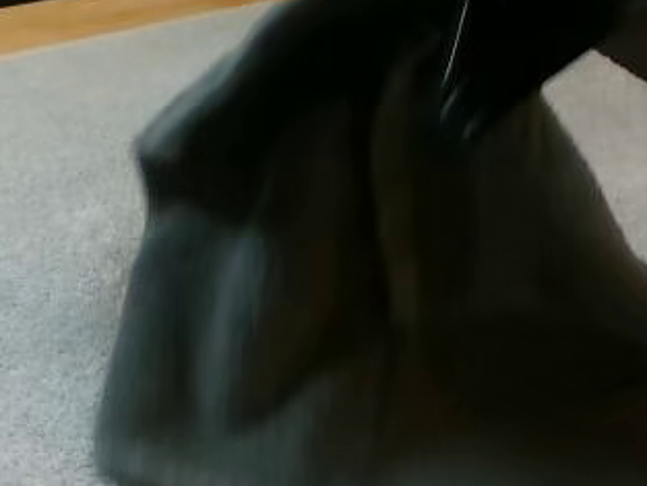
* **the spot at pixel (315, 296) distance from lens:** 52.3 centimetres.
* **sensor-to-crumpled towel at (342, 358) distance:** 53.5 centimetres.
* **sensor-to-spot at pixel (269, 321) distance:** 52.0 centimetres.
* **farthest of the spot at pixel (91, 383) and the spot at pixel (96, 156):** The spot at pixel (96, 156).
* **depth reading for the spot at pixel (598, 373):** 56.7 centimetres.
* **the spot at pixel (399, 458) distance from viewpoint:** 53.2 centimetres.
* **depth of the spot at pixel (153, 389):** 53.7 centimetres.
